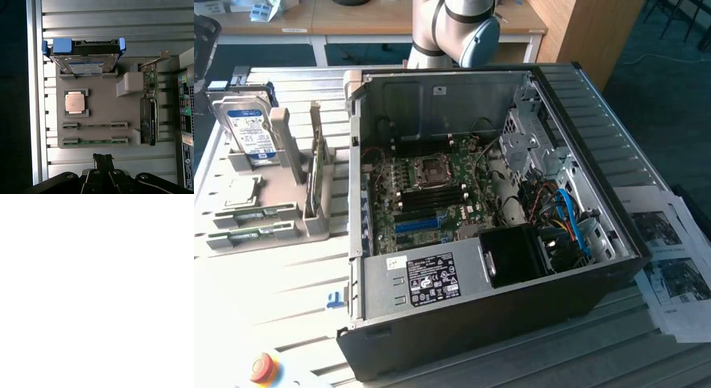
Measured from the camera, the grey parts holder at 99,103 is 14.6 in away.
Measured from the camera, the upright expansion card at 149,117 is 12.0 in away.
From the viewpoint of this photo, the surface at 139,130 is 14.0 in away.
